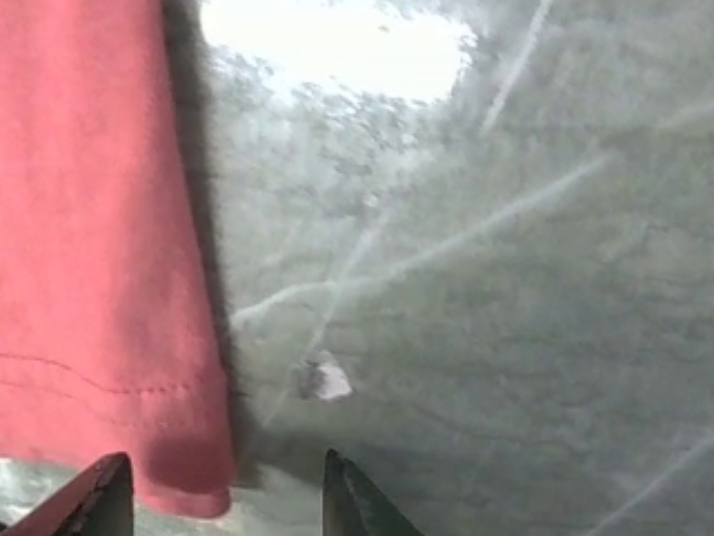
(1) So how far away from us is the spot at pixel 167,61 in this picture? A rough figure will do.
Solution: 13 centimeters.
(2) Of the spot at pixel 5,203 and the spot at pixel 136,7, is the latter farther from the camera?
Solution: No.
(3) In the actual world, the spot at pixel 136,7 is how far from the spot at pixel 167,61? A rough figure will do.
Solution: 1 centimeter.
(4) How far does the spot at pixel 506,110 lie from the point of view of this shot? A rough figure will do.
Solution: 12 centimeters.
